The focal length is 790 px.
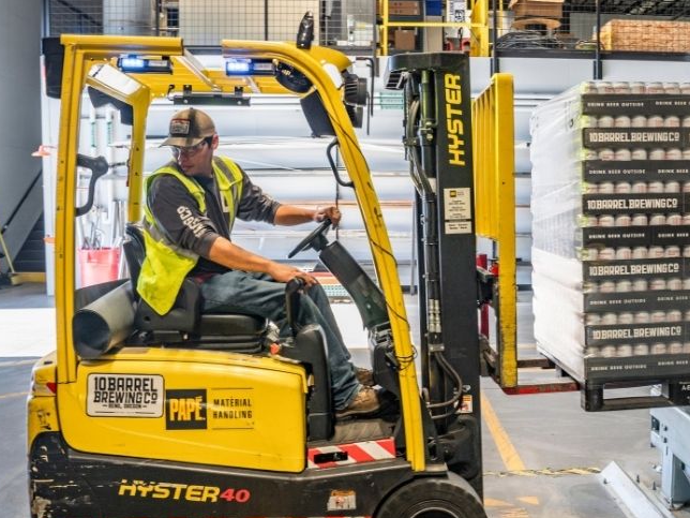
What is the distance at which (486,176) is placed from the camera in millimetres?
3847

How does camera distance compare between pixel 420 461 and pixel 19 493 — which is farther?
pixel 19 493

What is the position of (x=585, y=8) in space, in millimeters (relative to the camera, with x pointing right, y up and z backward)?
(8558, 8914, -27942)

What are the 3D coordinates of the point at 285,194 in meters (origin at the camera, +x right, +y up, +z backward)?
(-0.99, 1.08, -13.57)

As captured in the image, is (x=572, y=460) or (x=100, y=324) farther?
(x=572, y=460)

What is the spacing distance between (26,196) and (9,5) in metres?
4.13

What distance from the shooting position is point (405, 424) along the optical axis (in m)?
3.38

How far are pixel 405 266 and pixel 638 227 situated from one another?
10.9 metres

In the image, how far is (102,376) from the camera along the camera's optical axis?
3.34 meters

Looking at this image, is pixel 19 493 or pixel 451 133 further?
pixel 19 493

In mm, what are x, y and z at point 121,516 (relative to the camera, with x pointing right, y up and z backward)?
(-932, -1078, -3360)

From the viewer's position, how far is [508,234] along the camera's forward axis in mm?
3529

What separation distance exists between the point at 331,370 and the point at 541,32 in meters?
12.3

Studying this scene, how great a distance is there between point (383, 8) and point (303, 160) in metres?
3.48

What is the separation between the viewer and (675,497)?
427cm

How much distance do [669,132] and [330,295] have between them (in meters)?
4.00

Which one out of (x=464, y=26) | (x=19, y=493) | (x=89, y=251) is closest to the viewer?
(x=19, y=493)

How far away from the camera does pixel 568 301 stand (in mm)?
3571

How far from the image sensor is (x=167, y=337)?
356 centimetres

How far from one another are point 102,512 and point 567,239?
7.64 feet

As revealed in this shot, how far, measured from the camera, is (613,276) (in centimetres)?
337

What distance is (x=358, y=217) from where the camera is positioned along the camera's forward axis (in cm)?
1278

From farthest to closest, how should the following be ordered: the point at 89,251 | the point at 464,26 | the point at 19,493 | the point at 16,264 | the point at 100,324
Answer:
the point at 16,264 → the point at 464,26 → the point at 89,251 → the point at 19,493 → the point at 100,324
